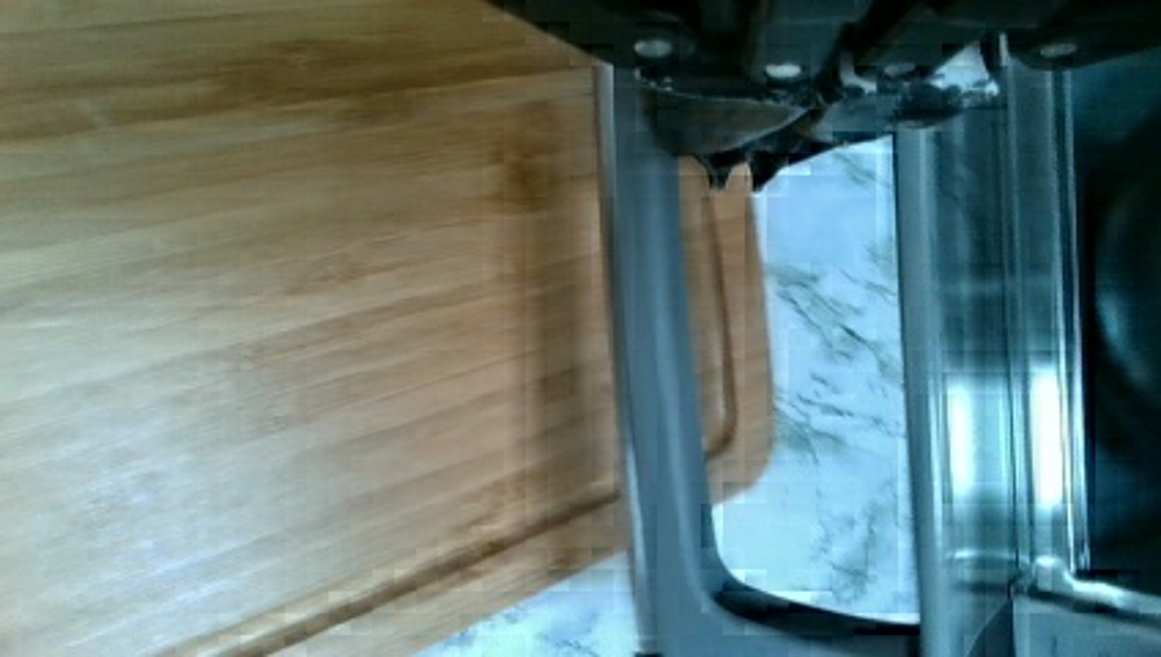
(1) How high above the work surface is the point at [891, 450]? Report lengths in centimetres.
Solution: About 0.0 cm
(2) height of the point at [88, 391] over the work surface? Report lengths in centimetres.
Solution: About 1.8 cm
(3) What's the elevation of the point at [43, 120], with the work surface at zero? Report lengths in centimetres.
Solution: About 2.0 cm
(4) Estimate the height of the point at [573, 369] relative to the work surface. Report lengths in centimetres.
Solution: About 1.9 cm
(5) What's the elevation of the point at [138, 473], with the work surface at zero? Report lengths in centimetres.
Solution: About 1.8 cm
